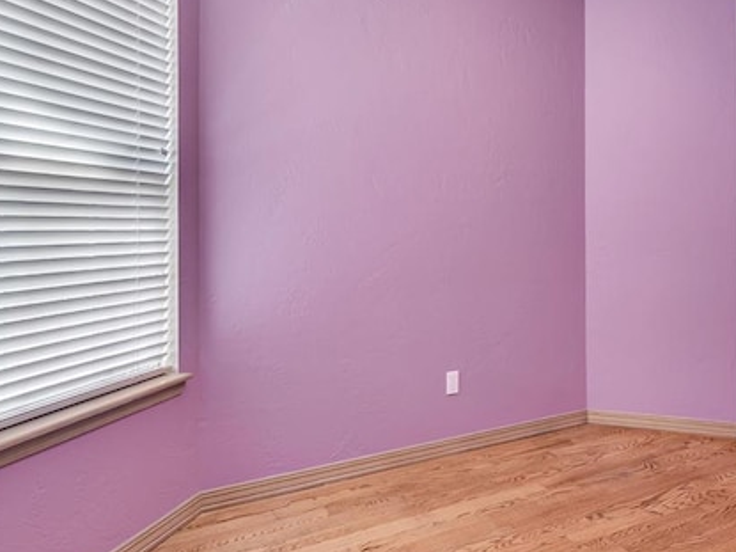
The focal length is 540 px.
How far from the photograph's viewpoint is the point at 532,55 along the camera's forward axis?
2.68 metres

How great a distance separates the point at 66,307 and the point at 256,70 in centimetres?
110

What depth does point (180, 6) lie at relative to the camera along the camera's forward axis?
203 cm

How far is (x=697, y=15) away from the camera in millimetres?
2549

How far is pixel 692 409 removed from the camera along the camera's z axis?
2.74 metres

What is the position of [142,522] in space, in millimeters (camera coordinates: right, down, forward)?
(-734, 815, 2023)

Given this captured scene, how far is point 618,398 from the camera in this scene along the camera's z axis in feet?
9.53

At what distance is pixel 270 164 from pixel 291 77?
1.23 ft

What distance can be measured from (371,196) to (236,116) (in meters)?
0.64

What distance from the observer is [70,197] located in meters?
1.75

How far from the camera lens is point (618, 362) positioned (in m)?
2.88

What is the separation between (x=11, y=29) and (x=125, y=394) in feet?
3.61

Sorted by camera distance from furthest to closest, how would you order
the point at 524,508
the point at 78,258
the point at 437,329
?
the point at 437,329 > the point at 524,508 > the point at 78,258

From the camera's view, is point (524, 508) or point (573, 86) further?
point (573, 86)

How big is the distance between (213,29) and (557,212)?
6.12 ft

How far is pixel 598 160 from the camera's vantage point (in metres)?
2.83

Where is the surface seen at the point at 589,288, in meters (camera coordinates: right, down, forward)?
(1.25, 0.07, 2.91)

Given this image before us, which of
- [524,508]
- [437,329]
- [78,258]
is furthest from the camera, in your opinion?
[437,329]

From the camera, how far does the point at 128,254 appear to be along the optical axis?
76.8 inches

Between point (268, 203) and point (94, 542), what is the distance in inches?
48.7

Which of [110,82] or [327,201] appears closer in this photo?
[110,82]

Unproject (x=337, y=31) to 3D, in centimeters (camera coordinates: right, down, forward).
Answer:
(-12, -106, 229)

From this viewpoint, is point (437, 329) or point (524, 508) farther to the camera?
point (437, 329)
